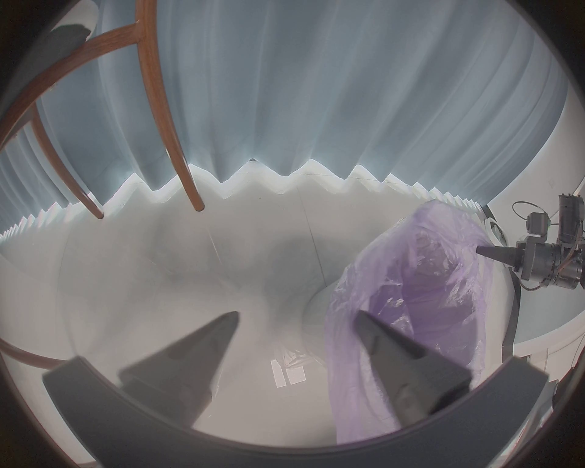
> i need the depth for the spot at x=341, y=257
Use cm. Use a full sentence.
The range from the camera to the spot at x=341, y=257 is 40.7 cm.
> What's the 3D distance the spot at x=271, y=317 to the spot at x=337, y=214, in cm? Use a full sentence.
The vector from the spot at x=271, y=317 to the spot at x=337, y=214 has a length of 34.3 cm.
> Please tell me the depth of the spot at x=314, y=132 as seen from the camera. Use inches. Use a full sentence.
The range from the camera to the spot at x=314, y=132 is 15.5 in.
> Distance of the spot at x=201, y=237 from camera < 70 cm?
yep
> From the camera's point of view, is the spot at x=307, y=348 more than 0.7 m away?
nope
